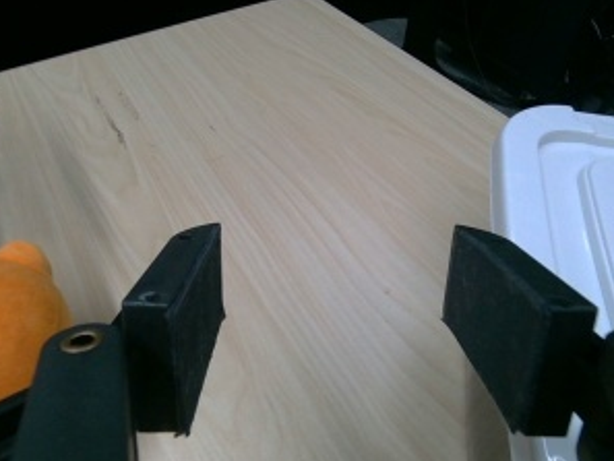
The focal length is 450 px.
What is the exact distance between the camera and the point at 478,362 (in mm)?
90

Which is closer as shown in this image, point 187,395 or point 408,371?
point 187,395

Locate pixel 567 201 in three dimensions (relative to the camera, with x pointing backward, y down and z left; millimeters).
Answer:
(-200, -13, -114)

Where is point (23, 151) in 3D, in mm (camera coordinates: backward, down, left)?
(-405, -73, 263)

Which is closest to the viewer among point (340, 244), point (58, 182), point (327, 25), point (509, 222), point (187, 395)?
point (187, 395)

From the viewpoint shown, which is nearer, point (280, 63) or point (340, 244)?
point (340, 244)

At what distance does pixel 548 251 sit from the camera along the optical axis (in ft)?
0.58

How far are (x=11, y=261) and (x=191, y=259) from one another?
199 mm

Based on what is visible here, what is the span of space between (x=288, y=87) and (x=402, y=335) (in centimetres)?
30.2

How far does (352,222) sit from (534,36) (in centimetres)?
148.7

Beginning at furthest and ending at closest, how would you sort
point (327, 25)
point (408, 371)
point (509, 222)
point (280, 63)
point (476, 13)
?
point (476, 13) > point (327, 25) > point (280, 63) > point (408, 371) > point (509, 222)

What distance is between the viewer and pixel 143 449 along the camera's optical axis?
0.24 metres

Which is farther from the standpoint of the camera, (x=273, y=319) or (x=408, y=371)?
(x=273, y=319)

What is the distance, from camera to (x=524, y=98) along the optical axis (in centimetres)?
165.0

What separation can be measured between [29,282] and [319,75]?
1.227 ft

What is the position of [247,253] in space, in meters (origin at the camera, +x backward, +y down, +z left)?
(-0.334, 0.017, 0.045)

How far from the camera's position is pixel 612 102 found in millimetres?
1671

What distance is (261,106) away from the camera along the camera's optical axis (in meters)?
0.46

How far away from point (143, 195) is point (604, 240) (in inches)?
12.59

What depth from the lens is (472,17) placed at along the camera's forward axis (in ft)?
5.07

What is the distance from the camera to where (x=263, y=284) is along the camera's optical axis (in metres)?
0.32

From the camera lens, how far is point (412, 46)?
1659mm

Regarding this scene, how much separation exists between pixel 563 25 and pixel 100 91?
1497 mm
